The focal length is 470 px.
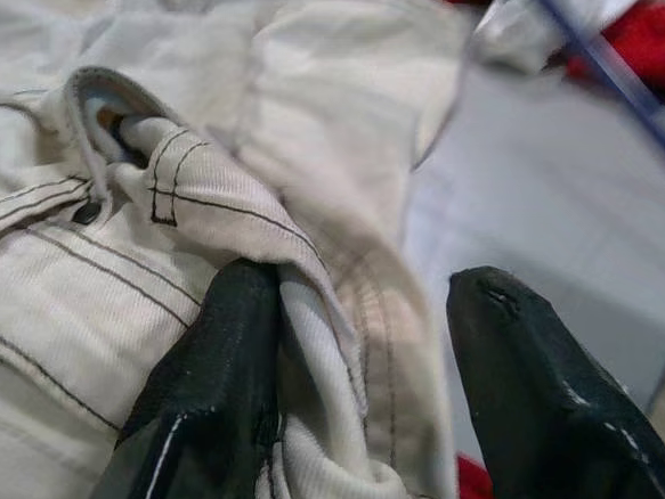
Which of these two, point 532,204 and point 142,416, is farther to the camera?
point 532,204

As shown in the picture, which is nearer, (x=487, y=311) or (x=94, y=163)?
(x=487, y=311)

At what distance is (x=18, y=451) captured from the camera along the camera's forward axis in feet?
0.256

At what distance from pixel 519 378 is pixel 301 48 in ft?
0.768

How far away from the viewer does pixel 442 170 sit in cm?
21.9

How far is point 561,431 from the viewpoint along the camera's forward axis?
0.060m

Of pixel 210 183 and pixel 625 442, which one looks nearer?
pixel 625 442

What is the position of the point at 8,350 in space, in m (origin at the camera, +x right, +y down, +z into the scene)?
(-0.060, 0.019, 0.084)

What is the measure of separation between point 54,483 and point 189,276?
0.149ft

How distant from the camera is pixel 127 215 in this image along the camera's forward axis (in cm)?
11.6

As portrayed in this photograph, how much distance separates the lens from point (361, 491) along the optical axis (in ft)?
0.249

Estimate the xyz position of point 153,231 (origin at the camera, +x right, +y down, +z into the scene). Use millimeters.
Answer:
(-43, -4, 111)

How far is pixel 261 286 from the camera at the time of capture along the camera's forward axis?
81 mm

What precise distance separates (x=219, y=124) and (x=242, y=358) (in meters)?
0.128

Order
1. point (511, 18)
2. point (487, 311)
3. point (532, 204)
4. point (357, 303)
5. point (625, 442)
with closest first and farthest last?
point (625, 442) → point (487, 311) → point (357, 303) → point (532, 204) → point (511, 18)

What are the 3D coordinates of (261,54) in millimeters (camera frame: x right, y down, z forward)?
(-38, -103, 243)

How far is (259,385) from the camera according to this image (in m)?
0.071

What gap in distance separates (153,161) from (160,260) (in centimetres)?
2.3

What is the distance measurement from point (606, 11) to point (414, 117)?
0.168 meters

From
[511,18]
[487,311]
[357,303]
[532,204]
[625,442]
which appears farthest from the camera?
[511,18]

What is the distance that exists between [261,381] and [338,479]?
2.2 cm

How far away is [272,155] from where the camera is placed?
0.147 metres

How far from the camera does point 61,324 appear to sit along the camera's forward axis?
0.090 metres
